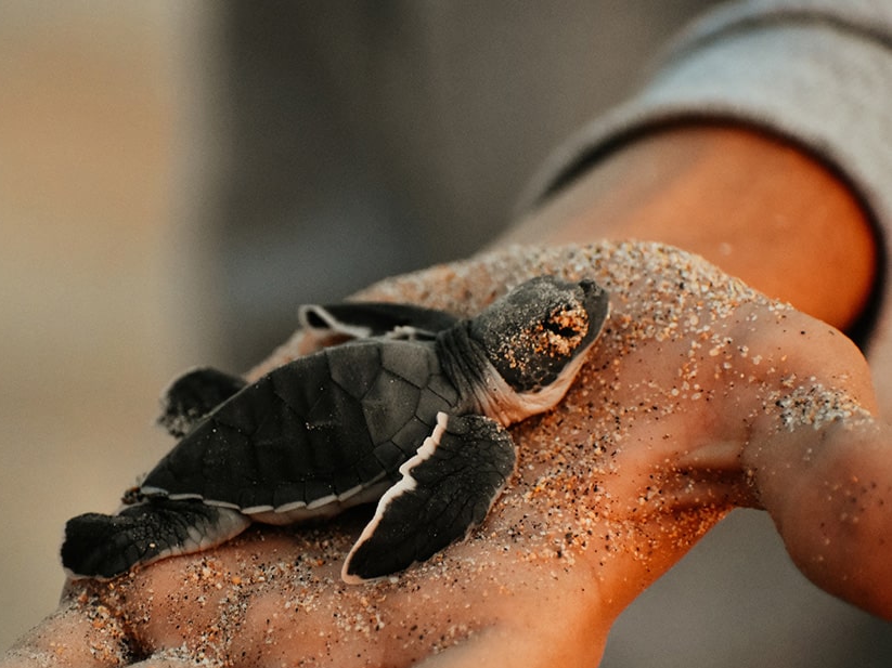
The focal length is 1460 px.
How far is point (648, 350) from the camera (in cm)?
18.9
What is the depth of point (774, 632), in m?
0.277
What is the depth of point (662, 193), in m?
0.244
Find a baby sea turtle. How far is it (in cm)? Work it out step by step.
Location: (352, 431)
Opposite edges: (62, 548), (599, 331)
Size in the image = √((599 − 62)² + (548 − 331)²) = 579 px
True size ≈ 7.6 cm
Distance from the camera = focal length × true size / size in the image = 1460 × 7.6 / 579 = 19.2 cm
